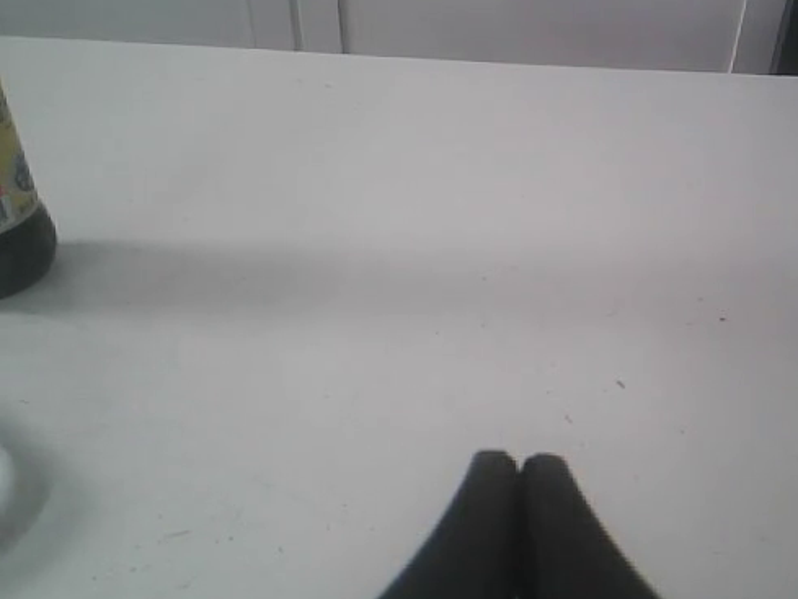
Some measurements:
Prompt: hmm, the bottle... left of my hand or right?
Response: Left

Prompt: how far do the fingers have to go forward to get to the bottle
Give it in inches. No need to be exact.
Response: Approx. 11 inches

